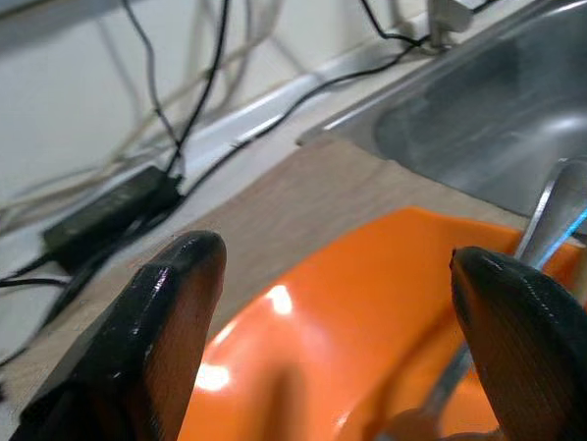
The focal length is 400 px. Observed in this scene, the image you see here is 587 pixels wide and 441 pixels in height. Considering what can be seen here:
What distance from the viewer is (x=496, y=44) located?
513mm

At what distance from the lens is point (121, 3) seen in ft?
1.215

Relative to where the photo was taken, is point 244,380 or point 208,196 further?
point 208,196

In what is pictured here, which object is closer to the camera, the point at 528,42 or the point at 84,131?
the point at 84,131

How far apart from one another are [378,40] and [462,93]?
133 millimetres

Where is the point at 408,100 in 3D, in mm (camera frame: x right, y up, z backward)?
(135, 140, -465)

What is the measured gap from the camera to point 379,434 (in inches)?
6.49

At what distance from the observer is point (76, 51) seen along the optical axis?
0.367m

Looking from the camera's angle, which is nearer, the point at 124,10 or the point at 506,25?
the point at 124,10

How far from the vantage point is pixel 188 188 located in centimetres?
42.5

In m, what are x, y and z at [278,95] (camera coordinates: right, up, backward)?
(-0.018, 0.152, -0.489)

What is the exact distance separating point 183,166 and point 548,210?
364 mm

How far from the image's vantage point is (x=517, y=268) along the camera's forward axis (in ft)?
0.255

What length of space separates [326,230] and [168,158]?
20.6 centimetres

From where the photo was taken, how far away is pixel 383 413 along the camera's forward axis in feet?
0.560

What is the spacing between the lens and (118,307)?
0.068 metres

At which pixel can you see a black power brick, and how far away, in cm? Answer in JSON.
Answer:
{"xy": [107, 213], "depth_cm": 37.6}

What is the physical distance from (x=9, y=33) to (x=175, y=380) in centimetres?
39.3
